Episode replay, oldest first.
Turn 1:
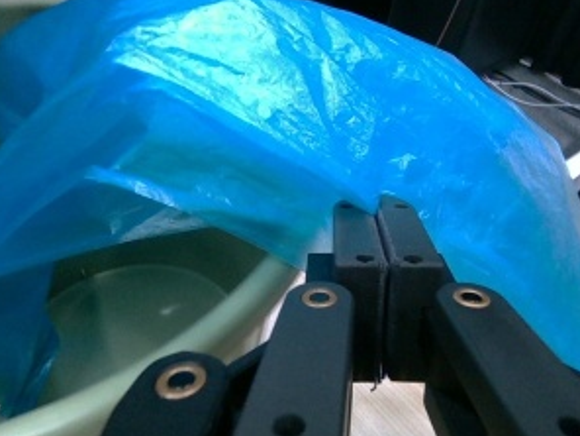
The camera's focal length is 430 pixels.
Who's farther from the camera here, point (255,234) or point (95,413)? Point (255,234)
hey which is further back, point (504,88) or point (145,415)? Point (504,88)
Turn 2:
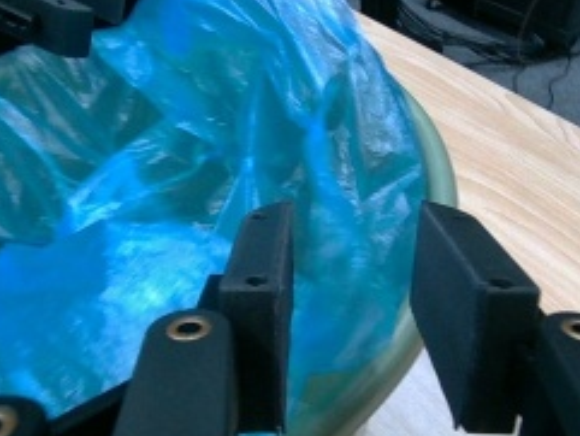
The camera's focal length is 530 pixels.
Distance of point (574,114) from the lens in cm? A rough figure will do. 142 cm
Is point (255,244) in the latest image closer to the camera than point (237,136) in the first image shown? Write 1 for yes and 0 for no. 1
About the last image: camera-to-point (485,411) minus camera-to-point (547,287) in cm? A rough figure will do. -28 cm
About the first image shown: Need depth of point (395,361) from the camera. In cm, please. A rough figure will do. 8 cm
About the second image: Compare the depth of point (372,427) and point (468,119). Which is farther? Point (468,119)
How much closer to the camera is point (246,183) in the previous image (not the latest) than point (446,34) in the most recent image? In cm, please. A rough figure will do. 154 cm
